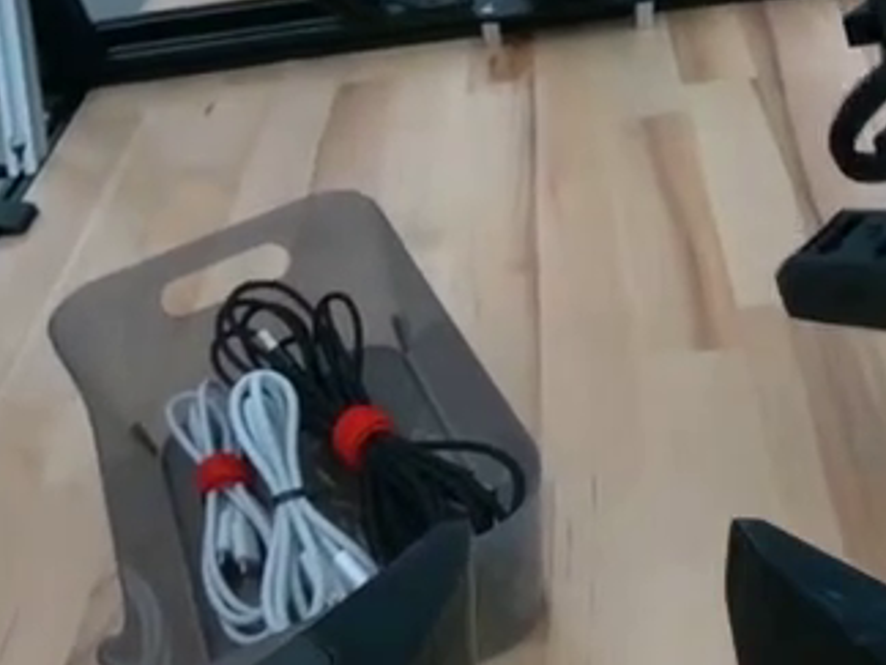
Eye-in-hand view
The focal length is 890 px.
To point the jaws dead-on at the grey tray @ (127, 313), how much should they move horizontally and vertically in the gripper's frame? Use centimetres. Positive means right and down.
(-17.7, 3.7)
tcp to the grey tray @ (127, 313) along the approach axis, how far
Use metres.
0.258
